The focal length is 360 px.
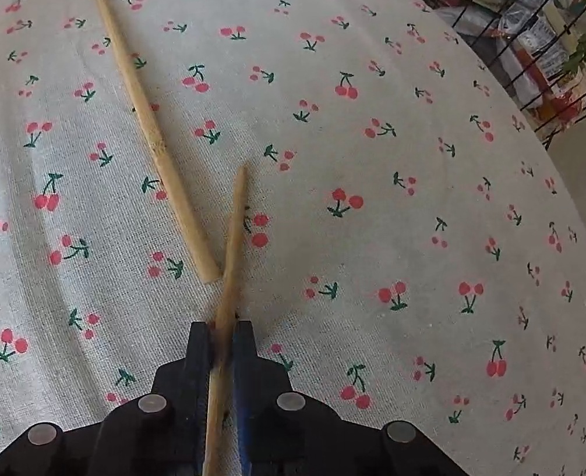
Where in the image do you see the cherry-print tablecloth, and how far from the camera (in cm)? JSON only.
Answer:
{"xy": [349, 139], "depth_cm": 16.4}

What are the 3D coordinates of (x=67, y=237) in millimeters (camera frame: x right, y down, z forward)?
(-89, -1, 121)

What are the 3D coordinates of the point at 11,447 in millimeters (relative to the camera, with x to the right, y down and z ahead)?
(-57, 46, 48)

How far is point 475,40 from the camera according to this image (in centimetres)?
33.4

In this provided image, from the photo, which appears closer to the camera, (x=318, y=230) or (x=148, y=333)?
(x=148, y=333)

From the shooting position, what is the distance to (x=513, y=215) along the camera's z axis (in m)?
0.175

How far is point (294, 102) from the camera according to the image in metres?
0.163

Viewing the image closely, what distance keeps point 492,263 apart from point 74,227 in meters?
0.194

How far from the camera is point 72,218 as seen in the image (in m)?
0.124

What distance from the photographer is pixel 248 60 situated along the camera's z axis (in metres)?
0.165

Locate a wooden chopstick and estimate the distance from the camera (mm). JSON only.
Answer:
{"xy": [233, 245], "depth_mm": 135}

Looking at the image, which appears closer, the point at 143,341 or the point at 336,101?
the point at 143,341

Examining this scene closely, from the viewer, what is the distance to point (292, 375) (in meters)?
0.128

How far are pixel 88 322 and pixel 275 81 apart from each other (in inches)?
5.45

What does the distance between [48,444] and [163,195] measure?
10.3cm

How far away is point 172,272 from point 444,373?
0.124 meters

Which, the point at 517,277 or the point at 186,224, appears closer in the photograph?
the point at 186,224

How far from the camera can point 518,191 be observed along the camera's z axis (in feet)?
0.592

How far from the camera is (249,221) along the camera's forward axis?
0.463 ft
